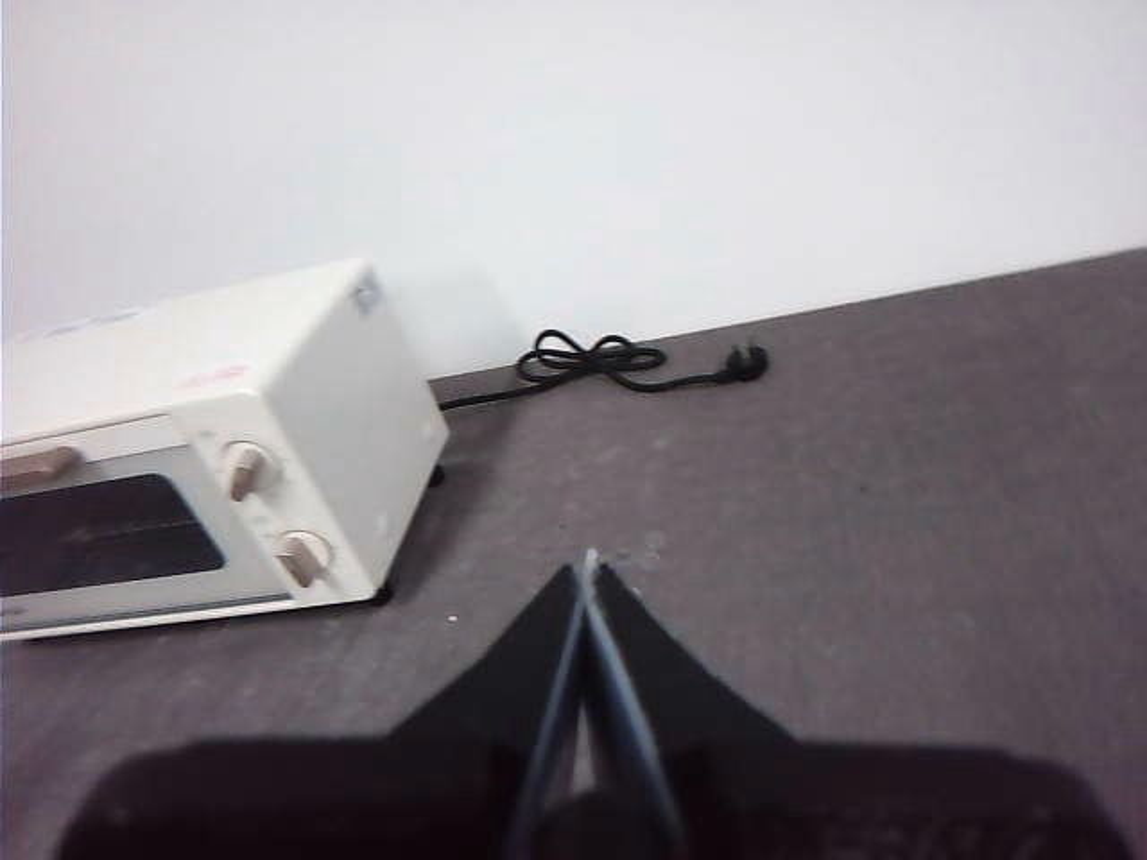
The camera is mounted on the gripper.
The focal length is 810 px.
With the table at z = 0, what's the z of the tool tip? 0.295 m
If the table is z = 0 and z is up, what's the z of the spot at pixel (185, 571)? 0.071 m
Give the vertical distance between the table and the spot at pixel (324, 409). 0.153 m
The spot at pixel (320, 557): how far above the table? 0.071 m
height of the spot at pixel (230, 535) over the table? 0.098 m
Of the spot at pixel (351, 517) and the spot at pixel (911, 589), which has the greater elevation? the spot at pixel (351, 517)
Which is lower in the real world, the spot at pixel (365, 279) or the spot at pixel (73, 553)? the spot at pixel (73, 553)
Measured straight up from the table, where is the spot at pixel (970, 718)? 0.000 m
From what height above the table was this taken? 0.387 m
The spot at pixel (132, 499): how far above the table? 0.138 m
